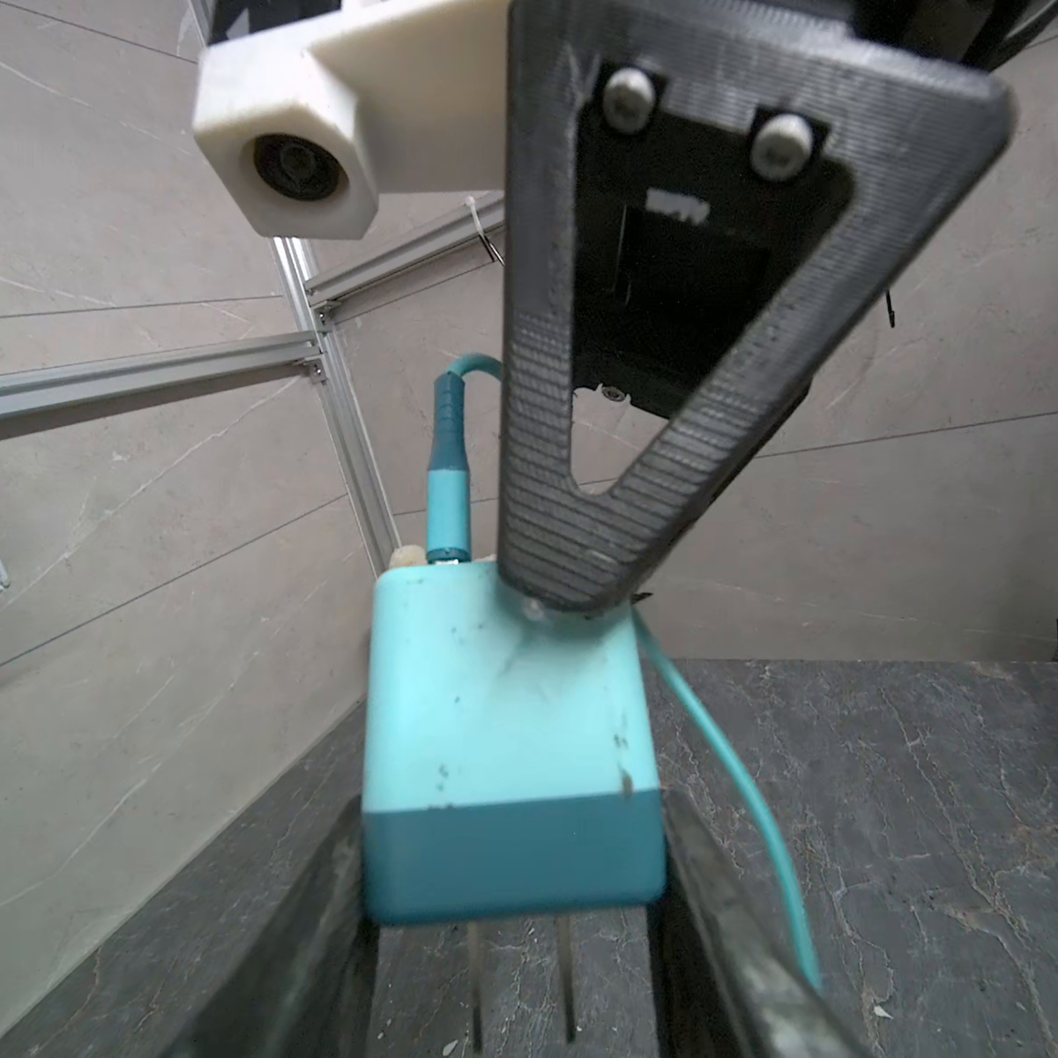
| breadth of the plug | 39mm |
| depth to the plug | 81mm |
